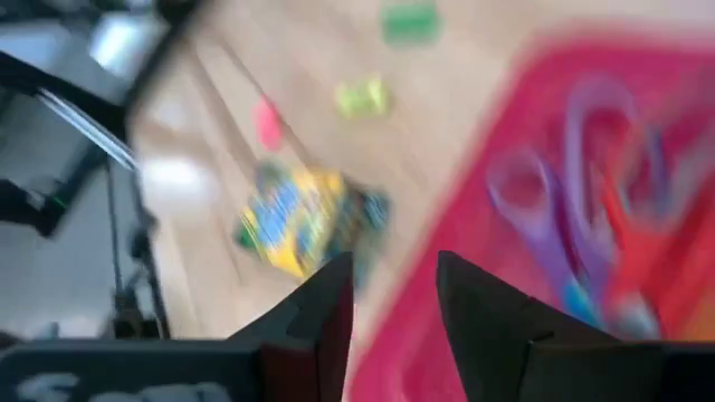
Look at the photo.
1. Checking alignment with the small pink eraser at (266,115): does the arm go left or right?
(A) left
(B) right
(A)
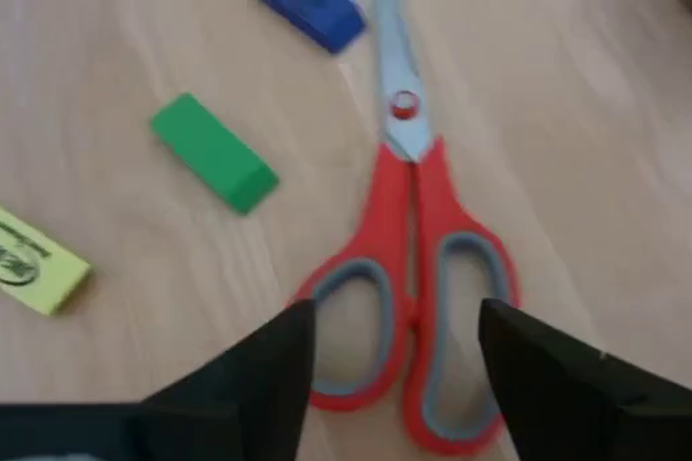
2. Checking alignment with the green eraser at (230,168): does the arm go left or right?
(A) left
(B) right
(A)
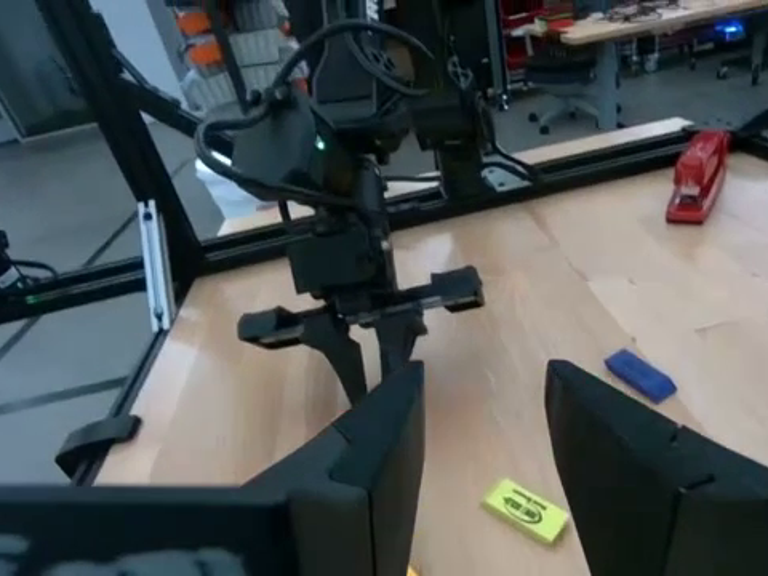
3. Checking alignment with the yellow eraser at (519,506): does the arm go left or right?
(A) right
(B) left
(A)
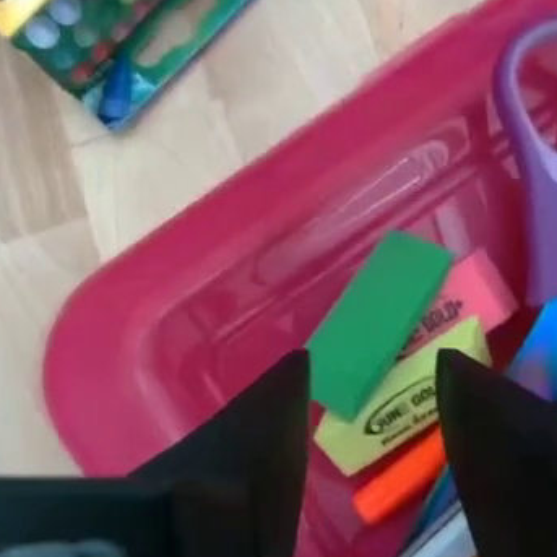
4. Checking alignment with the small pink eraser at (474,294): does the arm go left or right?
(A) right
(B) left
(A)
